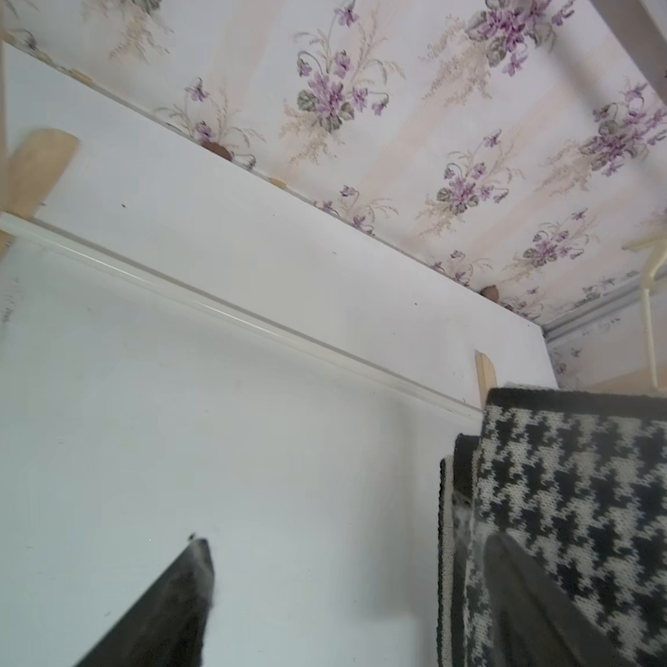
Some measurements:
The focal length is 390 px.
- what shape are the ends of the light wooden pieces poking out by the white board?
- their ends are rounded.
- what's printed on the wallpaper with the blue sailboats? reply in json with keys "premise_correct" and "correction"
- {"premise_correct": false, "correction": "the wallpaper has purple flowers on it, not blue sailboats"}
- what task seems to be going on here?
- maybe handling the folded fabric
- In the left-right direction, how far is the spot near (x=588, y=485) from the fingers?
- It's 14.2 cm right.
